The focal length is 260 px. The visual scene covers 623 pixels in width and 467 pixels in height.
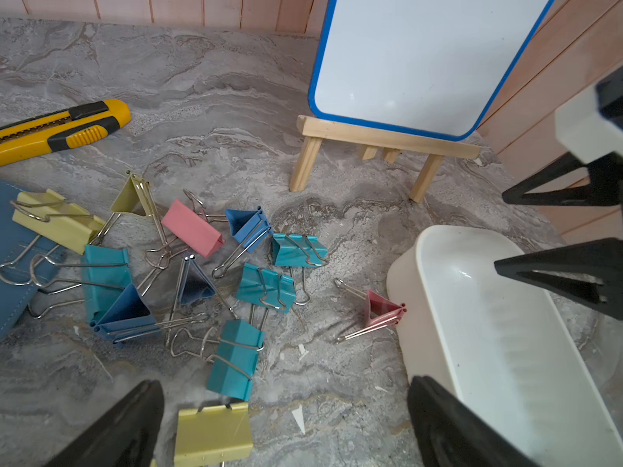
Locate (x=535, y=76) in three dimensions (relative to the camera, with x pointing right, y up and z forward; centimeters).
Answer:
(39.1, 26.0, 51.0)

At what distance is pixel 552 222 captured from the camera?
0.517 meters

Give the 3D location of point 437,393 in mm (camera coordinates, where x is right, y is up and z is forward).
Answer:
(38, -46, 84)

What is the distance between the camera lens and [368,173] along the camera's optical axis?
0.372 meters

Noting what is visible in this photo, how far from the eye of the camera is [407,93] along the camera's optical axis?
266 millimetres

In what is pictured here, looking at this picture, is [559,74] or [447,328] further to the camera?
[559,74]

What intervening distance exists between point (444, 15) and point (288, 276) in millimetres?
251

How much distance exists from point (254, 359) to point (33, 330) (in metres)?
0.159

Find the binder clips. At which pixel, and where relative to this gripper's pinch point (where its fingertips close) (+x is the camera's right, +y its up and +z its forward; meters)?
[193,228], offset (-0.093, 0.056, 0.122)

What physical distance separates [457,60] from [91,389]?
397 millimetres

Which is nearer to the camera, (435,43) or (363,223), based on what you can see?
(435,43)

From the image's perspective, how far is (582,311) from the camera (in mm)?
417

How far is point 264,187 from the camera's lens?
294mm

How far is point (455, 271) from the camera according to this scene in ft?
1.150

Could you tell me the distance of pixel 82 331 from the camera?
17.5 centimetres

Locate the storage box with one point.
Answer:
(444, 258)

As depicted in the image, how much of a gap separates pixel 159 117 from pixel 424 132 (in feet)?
0.965

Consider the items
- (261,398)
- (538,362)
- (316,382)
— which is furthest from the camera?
(538,362)

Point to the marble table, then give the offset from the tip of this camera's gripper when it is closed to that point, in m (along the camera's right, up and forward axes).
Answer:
(221,101), offset (-0.107, 0.210, 0.234)

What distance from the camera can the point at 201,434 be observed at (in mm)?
167
